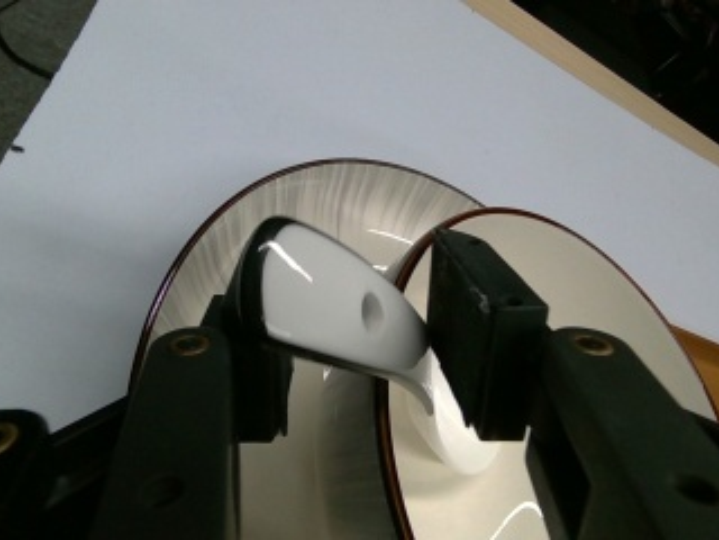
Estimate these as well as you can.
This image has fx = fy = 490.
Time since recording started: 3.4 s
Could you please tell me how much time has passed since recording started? 3.4 s
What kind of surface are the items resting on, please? A plain white surface
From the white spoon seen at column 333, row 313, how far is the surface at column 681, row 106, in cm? 140 centimetres.
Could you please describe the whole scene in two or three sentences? A dark gripper is holding a glossy white spoon with a black edge on its handle. Below it are two overlapping cream-coloured round dishes with dark rims. They sit on a plain white surface.
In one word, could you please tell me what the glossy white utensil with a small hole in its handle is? Spoon
